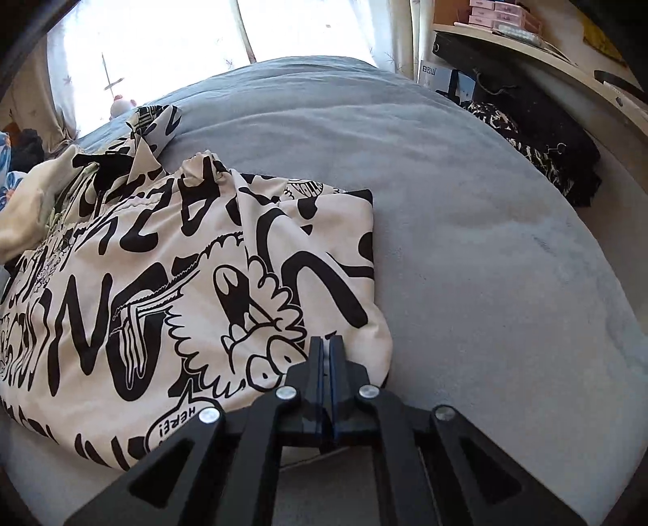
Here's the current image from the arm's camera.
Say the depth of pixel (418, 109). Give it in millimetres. 363 millimetres
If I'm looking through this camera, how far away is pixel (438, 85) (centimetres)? 75.0 centimetres
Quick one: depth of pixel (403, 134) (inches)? 11.8 inches
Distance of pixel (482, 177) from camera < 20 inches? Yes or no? yes
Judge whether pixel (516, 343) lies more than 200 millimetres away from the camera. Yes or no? no
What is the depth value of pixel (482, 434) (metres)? 0.051 metres
